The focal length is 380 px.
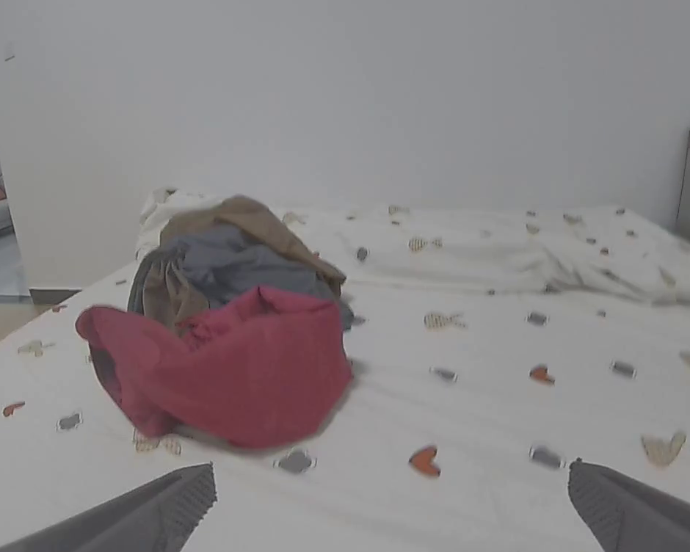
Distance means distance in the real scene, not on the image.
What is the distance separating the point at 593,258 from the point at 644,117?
832 millimetres

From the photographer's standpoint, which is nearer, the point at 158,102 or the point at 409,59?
the point at 409,59

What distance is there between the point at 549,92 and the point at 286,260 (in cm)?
110.4

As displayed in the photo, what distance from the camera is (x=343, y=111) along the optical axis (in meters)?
1.24

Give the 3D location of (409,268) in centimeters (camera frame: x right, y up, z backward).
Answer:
(14.7, 1.8, -86.8)

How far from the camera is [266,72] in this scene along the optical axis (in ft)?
4.02

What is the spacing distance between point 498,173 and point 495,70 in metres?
0.35

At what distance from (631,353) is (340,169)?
1.05 m

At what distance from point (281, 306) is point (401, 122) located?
0.95 meters

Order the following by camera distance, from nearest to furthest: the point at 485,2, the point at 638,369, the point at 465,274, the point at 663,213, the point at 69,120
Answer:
the point at 638,369, the point at 465,274, the point at 485,2, the point at 663,213, the point at 69,120

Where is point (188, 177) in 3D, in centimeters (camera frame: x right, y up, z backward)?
(-60.0, 37.4, -139.1)

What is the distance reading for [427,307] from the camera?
743mm

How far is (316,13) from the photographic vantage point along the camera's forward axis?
113.4 centimetres

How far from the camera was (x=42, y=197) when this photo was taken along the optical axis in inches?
60.41

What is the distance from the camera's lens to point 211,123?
1311 millimetres

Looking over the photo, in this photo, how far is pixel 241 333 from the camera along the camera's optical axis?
41.2 cm

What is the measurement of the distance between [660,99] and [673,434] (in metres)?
1.35

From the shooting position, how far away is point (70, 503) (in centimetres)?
33.3

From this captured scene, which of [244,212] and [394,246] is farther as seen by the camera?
[394,246]

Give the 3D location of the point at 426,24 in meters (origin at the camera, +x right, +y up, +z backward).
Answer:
(0.253, 0.831, -1.102)

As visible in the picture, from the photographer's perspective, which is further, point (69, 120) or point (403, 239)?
point (69, 120)

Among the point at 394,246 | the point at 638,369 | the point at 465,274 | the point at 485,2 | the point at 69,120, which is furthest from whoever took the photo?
the point at 69,120

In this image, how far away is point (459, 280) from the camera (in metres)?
0.82
